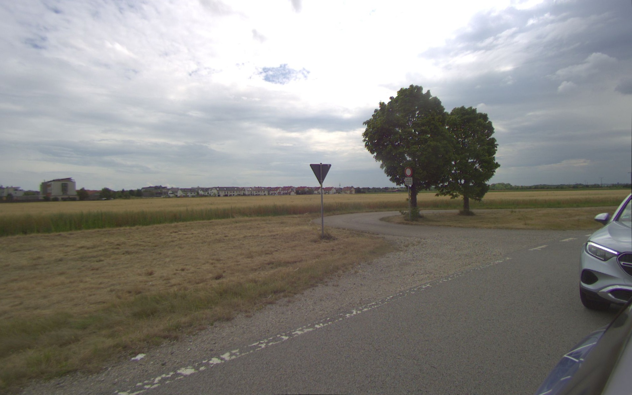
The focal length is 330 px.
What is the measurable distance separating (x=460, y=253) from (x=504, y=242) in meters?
2.62

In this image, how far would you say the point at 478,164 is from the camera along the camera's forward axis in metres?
24.1

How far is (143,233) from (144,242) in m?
2.33

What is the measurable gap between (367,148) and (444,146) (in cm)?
511

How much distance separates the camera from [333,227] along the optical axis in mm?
15869

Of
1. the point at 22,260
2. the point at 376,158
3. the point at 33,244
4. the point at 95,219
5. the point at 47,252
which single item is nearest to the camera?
the point at 22,260

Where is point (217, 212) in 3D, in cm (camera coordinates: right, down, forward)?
(-651, 127, 2252)

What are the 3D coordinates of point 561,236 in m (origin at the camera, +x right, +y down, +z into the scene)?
(9.16, 1.50, 12.01)

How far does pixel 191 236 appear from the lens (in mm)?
12720

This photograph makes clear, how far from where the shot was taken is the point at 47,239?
1310cm

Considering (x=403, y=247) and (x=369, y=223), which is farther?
(x=369, y=223)

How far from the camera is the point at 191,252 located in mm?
9224

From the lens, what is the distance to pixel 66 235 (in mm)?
13865

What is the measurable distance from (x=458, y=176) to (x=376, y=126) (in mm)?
9674

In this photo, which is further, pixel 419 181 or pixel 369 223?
pixel 419 181

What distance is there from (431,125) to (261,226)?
470 inches

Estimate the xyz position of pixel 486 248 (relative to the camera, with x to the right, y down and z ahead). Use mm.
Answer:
(4998, 1505, 9337)

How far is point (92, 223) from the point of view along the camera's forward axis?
17.3 m

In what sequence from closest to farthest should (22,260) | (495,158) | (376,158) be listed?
(22,260), (376,158), (495,158)

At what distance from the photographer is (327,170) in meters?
12.1

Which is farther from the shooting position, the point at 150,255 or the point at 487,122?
the point at 487,122

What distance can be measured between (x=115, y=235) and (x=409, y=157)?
754 inches

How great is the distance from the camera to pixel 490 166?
2374 centimetres
